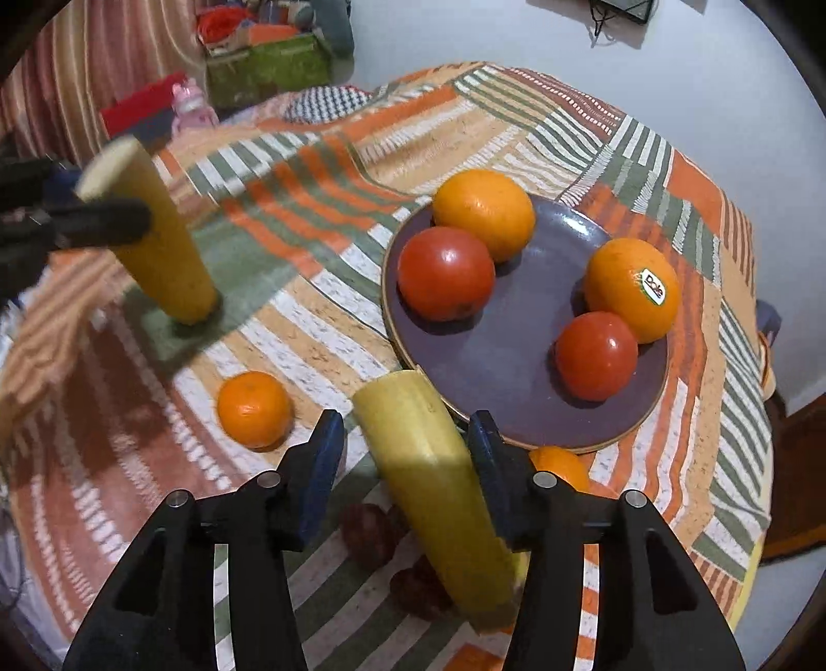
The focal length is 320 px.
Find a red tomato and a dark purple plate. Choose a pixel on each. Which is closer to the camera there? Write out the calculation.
Red tomato: pixel (445, 266), depth ≈ 14.3 cm
Dark purple plate: pixel (486, 362), depth ≈ 16.5 cm
Depths: 14.3 < 16.5
Closer: red tomato
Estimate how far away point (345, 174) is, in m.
0.24
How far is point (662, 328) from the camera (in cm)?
13.8
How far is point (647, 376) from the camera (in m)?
0.15
